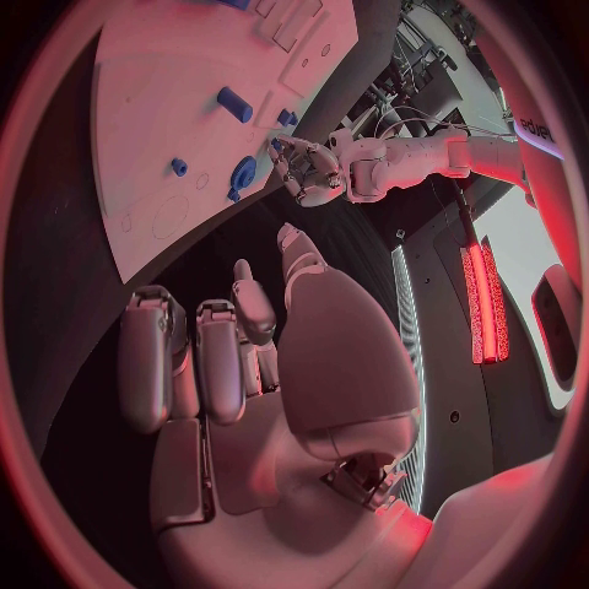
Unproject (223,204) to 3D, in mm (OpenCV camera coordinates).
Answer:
(-137, -148, 308)

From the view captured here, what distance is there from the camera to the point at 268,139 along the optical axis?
266 mm

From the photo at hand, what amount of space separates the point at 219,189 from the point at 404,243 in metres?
3.797

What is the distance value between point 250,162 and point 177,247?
0.631 ft

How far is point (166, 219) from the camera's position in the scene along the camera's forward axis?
0.181 metres

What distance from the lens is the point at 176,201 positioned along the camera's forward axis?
0.586ft

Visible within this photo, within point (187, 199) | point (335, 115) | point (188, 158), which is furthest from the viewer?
point (335, 115)

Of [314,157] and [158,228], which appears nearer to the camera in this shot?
[158,228]

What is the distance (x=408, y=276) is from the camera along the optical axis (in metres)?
2.576

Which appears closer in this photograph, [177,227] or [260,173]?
[177,227]

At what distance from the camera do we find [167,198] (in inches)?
6.25

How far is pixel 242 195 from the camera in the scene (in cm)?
36.0

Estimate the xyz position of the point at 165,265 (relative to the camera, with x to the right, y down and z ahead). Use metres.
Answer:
(-0.242, -0.043, 0.265)

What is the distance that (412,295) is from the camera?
2.346m

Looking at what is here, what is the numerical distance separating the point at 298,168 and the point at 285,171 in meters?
0.033

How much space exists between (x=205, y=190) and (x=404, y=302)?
299.9 centimetres

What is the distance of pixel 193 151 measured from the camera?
14.6 centimetres

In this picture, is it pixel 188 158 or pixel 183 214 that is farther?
pixel 183 214

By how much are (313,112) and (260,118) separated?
0.237 metres

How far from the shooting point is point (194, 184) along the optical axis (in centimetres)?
19.0

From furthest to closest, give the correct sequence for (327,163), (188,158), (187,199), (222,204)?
(222,204), (327,163), (187,199), (188,158)

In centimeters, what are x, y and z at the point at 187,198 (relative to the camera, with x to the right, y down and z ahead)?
(-14.8, -10.9, 19.5)

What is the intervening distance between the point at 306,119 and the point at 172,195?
1.210 ft
